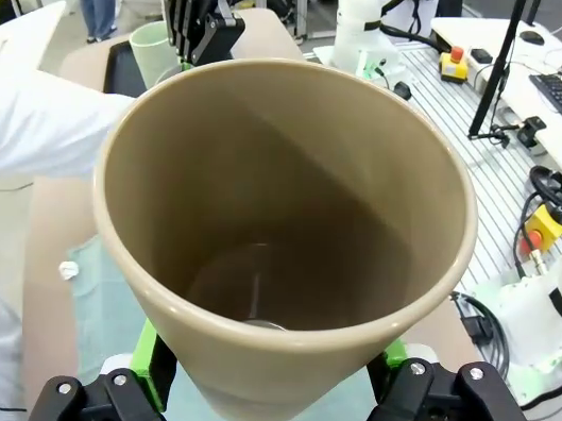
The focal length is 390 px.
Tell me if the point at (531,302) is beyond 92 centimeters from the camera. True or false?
False.
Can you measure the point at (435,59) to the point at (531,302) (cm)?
Approximately 87.7 centimeters.
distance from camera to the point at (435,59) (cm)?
About 109.6 centimeters.
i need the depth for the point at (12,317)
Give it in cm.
The camera is 46.9 centimeters from the point at (12,317).
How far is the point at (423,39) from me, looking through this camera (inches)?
It's about 44.0 inches away.
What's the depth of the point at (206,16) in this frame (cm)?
28.7 centimeters, roughly.
